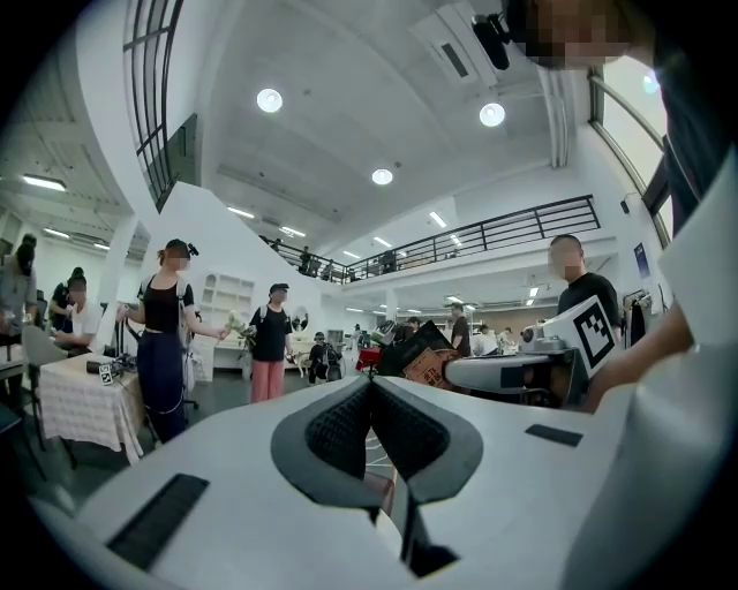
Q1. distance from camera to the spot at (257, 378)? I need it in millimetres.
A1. 1818 mm

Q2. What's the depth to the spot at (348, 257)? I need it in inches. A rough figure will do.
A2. 417 in

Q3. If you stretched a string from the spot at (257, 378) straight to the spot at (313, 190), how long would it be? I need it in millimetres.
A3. 7038 mm

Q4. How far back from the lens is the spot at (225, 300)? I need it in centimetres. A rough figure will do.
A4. 315 cm

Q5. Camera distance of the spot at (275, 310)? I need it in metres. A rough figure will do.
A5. 2.05 m

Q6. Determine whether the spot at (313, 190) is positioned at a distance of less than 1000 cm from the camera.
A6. Yep

